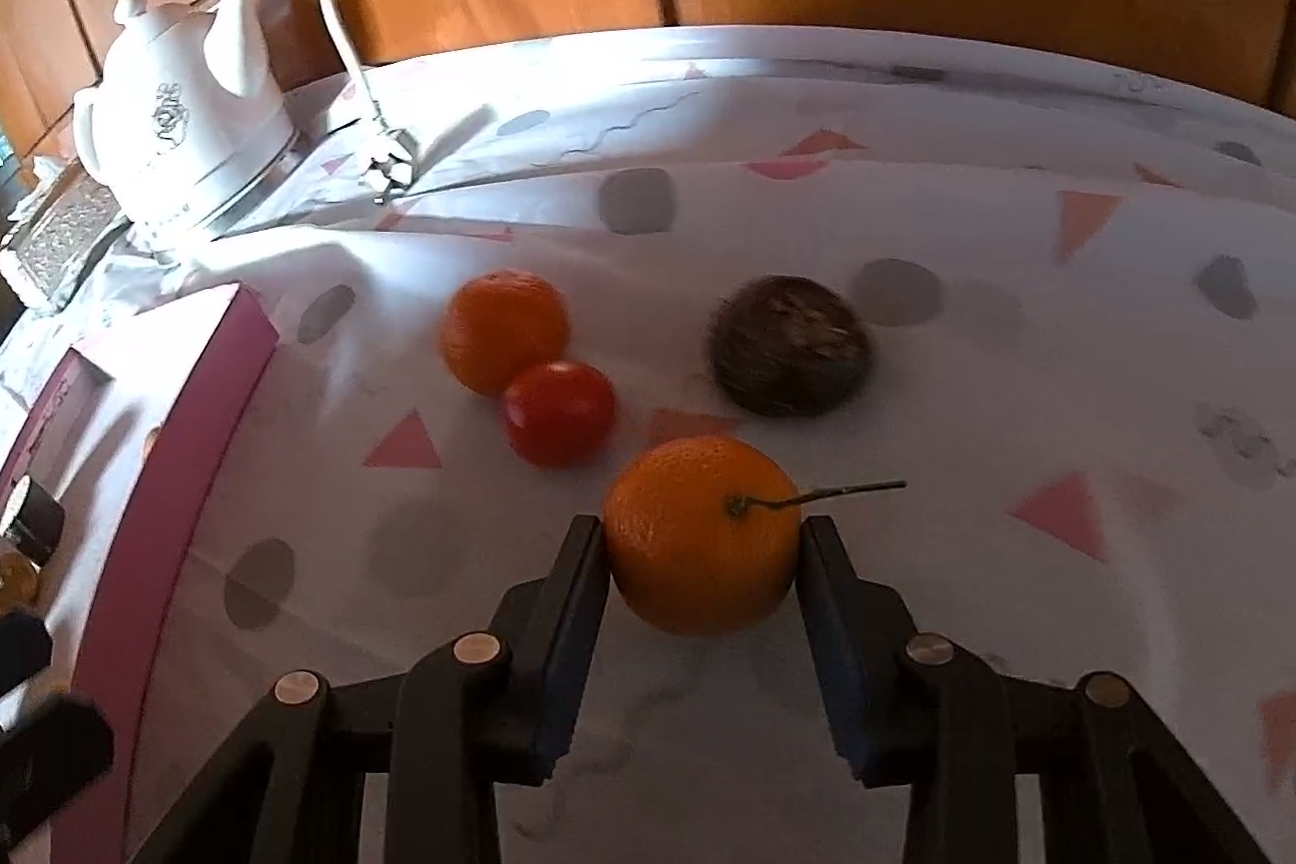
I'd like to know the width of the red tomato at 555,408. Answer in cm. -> About 2.9 centimetres.
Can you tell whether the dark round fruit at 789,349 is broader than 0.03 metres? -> yes
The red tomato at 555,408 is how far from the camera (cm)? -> About 14.9 centimetres.
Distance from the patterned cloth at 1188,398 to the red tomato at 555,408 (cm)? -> Around 18.8 centimetres.
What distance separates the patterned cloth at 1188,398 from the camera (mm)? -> It's 147 millimetres away.
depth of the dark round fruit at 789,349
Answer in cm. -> The camera is 15.7 centimetres from the dark round fruit at 789,349.
